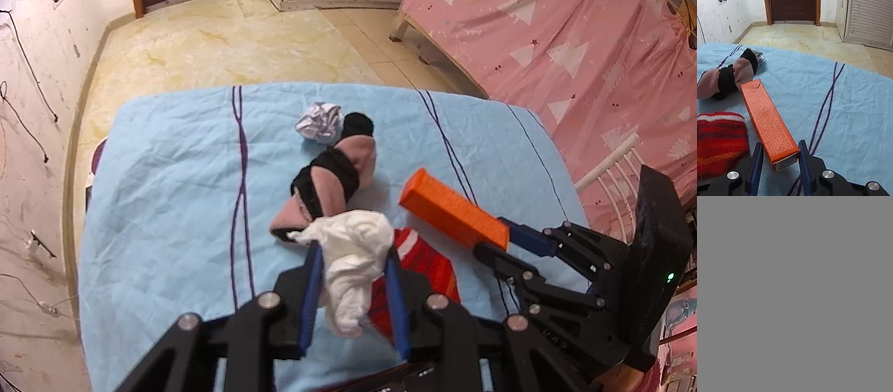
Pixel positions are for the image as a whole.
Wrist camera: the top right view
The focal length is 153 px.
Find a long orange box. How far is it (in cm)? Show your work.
Pixel: (769, 118)
Edge pixels: (755, 130), (781, 118)
Size in the image = √((781 - 755)² + (130 - 118)²) = 29 px
Physical size ≈ 2.4 cm
Depth = focal length × physical size / size in the image = 153 × 2.4 / 29 = 12.7 cm
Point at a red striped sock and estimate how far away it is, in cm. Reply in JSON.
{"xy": [717, 143], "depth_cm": 13.6}
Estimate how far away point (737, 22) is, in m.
1.88
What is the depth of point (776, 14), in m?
2.24
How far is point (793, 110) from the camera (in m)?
0.18
